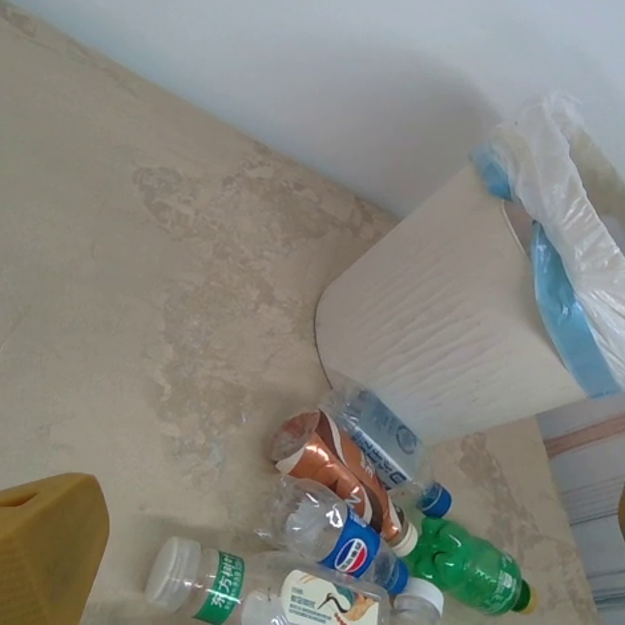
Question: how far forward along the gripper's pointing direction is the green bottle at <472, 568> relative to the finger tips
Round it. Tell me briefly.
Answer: Around 10 in to go.

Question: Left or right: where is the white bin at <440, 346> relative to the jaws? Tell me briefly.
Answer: Right, I think.

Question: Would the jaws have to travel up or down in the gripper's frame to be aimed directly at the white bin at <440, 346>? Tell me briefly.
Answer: Shift down.

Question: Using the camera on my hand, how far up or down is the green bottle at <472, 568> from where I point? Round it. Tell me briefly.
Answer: 14 in down in the tool frame.

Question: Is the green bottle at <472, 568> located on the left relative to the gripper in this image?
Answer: nope

